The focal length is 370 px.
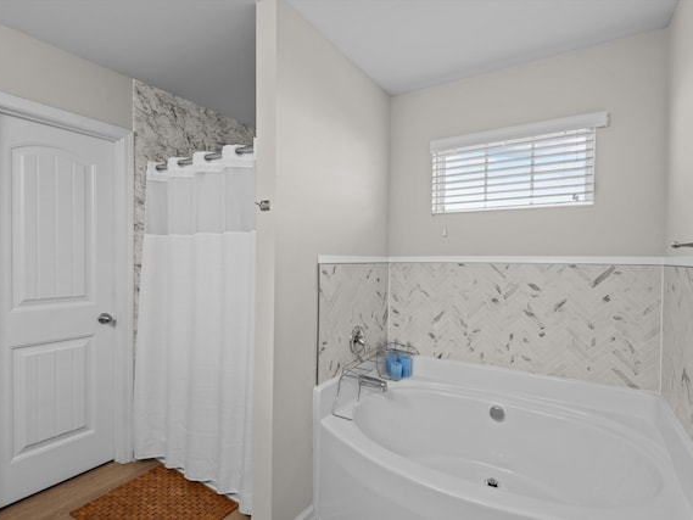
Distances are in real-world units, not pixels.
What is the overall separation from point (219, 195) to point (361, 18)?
3.66ft

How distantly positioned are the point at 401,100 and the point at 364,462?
84.3 inches

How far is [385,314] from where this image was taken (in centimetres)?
248

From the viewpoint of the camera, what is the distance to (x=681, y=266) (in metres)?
1.44

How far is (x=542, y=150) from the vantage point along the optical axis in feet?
6.72

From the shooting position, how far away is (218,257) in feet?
6.62

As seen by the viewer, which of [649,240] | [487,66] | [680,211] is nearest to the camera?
[680,211]

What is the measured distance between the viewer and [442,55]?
79.4 inches

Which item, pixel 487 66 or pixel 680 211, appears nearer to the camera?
pixel 680 211

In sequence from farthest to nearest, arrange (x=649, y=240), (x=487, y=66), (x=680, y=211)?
1. (x=487, y=66)
2. (x=649, y=240)
3. (x=680, y=211)

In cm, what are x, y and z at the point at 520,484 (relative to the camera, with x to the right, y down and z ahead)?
(88, 113, 186)

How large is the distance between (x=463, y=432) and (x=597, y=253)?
1.18 meters

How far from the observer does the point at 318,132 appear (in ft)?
6.02

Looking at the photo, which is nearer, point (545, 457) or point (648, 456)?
point (648, 456)

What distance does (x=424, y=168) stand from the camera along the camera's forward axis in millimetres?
2409

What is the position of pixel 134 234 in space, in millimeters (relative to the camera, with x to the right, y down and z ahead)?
(-1334, -161, 2370)

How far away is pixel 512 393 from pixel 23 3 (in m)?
3.05

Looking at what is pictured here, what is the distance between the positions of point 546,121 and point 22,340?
9.85 feet

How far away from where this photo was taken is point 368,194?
2.27 m

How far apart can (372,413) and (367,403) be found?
0.06m

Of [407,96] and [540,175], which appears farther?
[407,96]

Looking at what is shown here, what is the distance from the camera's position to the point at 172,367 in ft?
7.09

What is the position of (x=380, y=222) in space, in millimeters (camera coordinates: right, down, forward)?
(222, -244, 2409)
